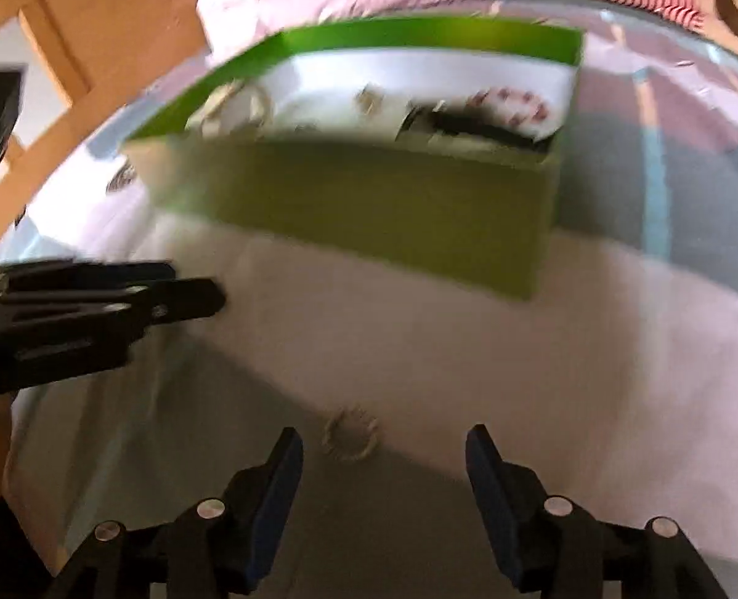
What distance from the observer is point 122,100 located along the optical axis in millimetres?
496

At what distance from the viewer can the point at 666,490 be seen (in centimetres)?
9.5

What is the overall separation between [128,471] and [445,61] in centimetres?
35.1

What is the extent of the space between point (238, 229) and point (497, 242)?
0.160 m

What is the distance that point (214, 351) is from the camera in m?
0.176

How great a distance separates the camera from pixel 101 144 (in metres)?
0.447

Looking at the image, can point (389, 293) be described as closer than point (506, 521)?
No

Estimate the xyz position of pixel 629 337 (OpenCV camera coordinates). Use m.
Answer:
(0.111, 0.014, 0.134)

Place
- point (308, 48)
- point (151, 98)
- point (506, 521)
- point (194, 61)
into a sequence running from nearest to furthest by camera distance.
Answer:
1. point (506, 521)
2. point (308, 48)
3. point (151, 98)
4. point (194, 61)

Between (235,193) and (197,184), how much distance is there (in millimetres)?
34

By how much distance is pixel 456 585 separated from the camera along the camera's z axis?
0.320 feet

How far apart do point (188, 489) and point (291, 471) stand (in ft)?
0.265

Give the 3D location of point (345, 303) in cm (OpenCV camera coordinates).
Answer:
(-1.1, 0.2, 17.5)

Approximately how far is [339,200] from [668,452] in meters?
0.172

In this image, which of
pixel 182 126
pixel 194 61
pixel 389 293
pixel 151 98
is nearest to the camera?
pixel 389 293

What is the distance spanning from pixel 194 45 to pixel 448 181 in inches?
29.88

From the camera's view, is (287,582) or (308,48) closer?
(287,582)

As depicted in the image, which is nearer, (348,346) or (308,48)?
(348,346)

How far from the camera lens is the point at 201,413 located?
0.518 ft

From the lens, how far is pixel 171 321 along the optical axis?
151 mm

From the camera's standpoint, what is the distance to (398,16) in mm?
245

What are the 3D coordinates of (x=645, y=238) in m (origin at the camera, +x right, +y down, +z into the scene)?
(0.144, -0.036, 0.160)

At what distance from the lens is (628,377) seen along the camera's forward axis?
125 millimetres
